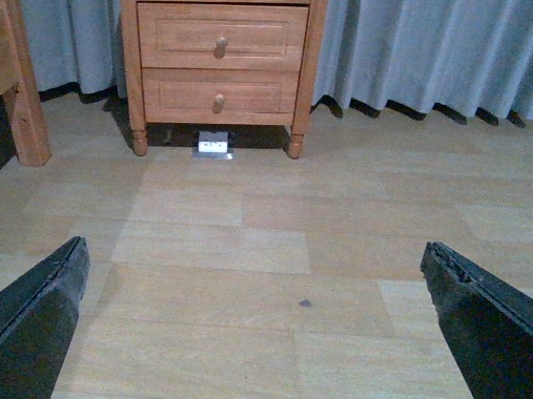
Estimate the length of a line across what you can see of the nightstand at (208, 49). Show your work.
Real span ≈ 43.6 cm
Edges: (124, 48), (319, 52)
Apparent span = √((319 − 124)² + (52 − 48)²) = 195 px
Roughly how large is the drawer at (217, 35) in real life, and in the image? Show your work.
Real span ≈ 36.3 cm
Edges: (140, 34), (304, 38)
Apparent span = √((304 − 140)² + (38 − 34)²) = 164 px
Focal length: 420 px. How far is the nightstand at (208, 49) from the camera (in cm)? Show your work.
Distance from the camera = focal length × real span ÷ apparent span = 420 × 43.6 ÷ 195 = 93.9 cm
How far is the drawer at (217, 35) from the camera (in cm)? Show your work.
Distance from the camera = focal length × real span ÷ apparent span = 420 × 36.3 ÷ 164 = 93.0 cm
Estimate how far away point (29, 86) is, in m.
0.986
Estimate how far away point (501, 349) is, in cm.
7.7
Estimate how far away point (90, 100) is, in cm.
146.4
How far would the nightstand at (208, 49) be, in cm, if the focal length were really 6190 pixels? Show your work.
Distance from the camera = focal length × real span ÷ apparent span = 6190 × 43.6 ÷ 195 = 1384.0 cm
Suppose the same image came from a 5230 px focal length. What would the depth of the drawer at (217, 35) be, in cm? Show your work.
Distance from the camera = focal length × real span ÷ apparent span = 5230 × 36.3 ÷ 164 = 1157.6 cm
